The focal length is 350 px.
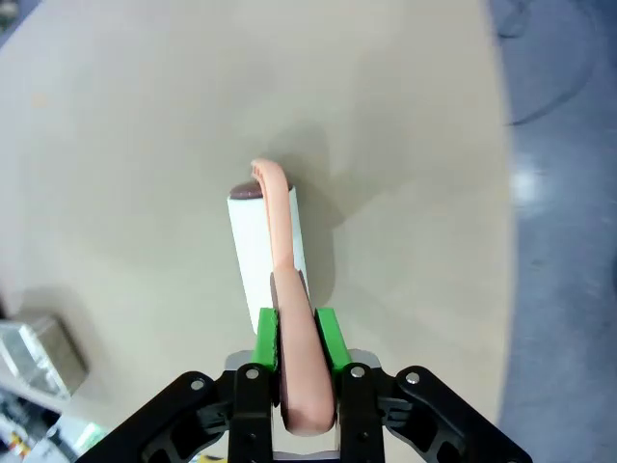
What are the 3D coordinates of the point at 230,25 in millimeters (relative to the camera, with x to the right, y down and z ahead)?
(-54, -145, 206)

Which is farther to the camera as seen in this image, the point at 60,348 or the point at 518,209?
the point at 518,209

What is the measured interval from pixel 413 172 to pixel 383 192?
0.024 m

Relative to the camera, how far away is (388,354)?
0.889 ft

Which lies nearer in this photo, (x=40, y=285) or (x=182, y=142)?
(x=182, y=142)

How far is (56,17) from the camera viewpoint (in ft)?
0.756

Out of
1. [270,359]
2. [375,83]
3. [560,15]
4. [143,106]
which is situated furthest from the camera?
[560,15]

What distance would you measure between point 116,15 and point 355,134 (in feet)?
0.741

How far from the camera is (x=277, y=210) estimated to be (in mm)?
184

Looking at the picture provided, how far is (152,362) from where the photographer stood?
0.351 m

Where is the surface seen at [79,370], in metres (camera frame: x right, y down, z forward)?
(-0.320, 0.185, 0.387)

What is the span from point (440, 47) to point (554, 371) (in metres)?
1.474

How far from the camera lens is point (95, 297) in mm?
338

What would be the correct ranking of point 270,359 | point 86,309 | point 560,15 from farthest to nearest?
point 560,15 → point 86,309 → point 270,359

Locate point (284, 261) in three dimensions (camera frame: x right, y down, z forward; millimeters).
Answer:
(-13, 13, 178)

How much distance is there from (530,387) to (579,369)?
238 mm

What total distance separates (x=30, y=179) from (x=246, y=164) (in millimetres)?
286

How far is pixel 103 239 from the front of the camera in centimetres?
30.3

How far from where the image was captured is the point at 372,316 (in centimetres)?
26.1

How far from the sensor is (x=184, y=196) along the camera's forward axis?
263 mm

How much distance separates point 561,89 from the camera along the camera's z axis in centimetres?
78.1

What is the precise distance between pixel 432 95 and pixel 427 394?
0.565ft
